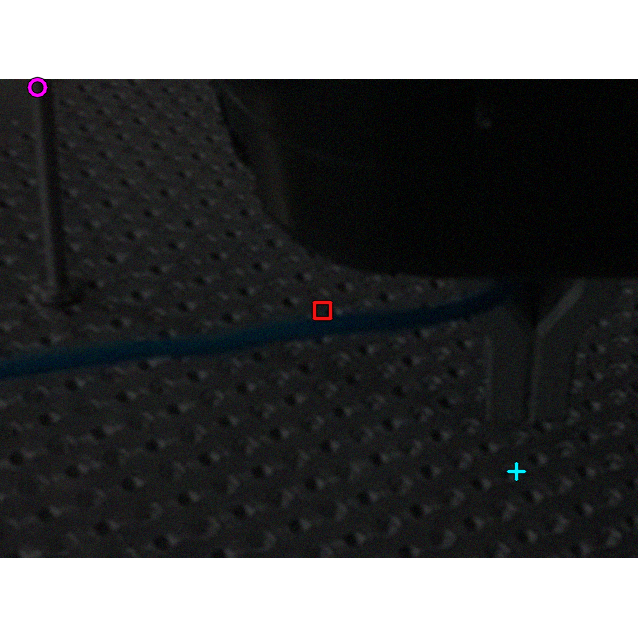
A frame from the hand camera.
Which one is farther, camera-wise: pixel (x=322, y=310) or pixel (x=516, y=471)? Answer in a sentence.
Pixel (x=322, y=310) is farther.
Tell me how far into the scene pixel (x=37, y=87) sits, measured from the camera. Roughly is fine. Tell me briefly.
15 inches or so.
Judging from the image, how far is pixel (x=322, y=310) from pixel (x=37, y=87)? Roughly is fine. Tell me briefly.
About 6 inches apart.
